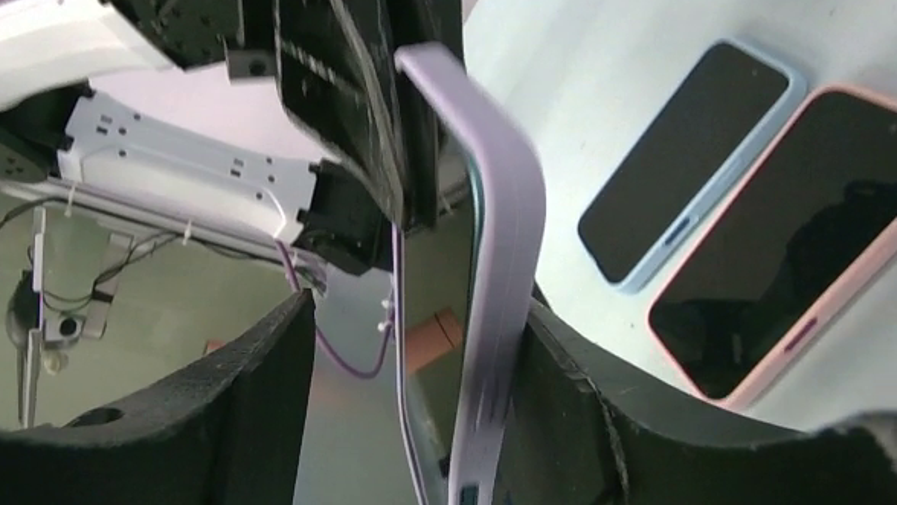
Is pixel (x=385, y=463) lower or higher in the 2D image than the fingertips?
lower
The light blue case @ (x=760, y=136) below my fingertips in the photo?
no
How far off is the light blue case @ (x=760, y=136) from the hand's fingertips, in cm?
23.7
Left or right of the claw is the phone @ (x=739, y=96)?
right
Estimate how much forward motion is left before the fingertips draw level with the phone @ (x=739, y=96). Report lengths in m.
0.173
